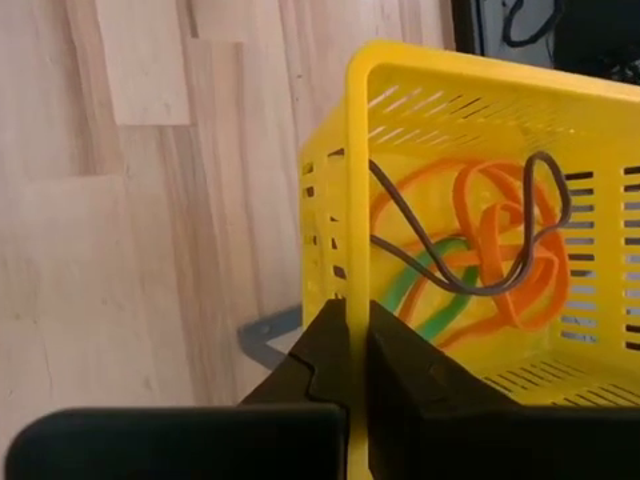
How far is point (472,226) from where the picture was taken, in centimetres?
Answer:
roughly 17.3 centimetres
Give me the range from the camera to point (64,312). Answer in centimetres.
Answer:
roughly 21.7 centimetres
From this vantage point, how far off is point (255,326), in centimetres?
Answer:
roughly 27.8 centimetres
What's the depth to point (71,127), in centimetres?
Answer:
roughly 21.9 centimetres
Which has the larger distance to the camera, point (26,62) or point (370,58)?
Answer:
point (26,62)
At what distance from the camera does point (426,132) appear, in centimetres?
Answer:
roughly 14.9 centimetres
Point (71,127) to point (370,58), how far, in centimetres?
Answer:
roughly 18.7 centimetres
